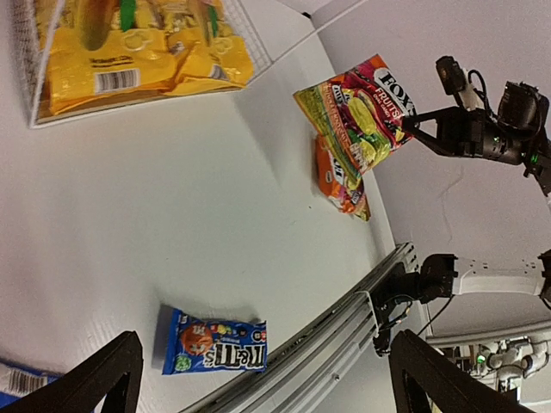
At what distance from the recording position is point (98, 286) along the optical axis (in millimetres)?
221

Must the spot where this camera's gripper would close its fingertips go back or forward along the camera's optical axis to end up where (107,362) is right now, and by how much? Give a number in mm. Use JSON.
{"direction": "back", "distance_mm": 23}

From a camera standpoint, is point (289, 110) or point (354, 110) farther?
point (289, 110)

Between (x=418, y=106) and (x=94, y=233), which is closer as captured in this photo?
(x=94, y=233)

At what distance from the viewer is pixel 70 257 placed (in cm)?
20.9

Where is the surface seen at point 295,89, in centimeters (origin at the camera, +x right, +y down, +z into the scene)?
(5.7, -22.5, 55.7)

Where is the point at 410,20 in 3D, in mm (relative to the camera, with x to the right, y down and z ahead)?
(381, -483, 614)

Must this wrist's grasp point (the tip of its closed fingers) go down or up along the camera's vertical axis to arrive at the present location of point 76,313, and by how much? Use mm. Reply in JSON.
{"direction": "down", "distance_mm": 42}

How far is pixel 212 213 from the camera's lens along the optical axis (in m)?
0.334

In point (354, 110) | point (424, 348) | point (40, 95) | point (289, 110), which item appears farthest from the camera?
point (289, 110)

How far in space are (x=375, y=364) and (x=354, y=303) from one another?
0.484ft

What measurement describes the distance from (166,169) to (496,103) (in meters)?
0.715

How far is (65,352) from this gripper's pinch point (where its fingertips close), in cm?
20.1

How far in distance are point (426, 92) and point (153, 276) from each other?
723mm

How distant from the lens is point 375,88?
354 mm

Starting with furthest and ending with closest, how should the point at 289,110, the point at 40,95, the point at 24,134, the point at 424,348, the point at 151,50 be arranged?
1. the point at 289,110
2. the point at 151,50
3. the point at 24,134
4. the point at 40,95
5. the point at 424,348

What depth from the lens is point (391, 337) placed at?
1.770 ft

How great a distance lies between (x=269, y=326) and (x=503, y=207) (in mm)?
618

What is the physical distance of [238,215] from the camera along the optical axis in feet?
1.182

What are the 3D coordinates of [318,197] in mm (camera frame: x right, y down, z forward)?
(89, -7, 501)

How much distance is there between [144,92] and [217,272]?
21.6cm

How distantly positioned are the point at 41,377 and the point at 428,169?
0.809 meters

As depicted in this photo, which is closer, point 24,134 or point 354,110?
point 24,134

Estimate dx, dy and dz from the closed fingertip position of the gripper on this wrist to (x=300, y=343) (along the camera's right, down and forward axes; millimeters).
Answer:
(46, 142, 275)

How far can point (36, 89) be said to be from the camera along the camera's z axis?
160 mm

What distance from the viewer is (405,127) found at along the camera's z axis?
13.88 inches

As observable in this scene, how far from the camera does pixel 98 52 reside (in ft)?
0.662
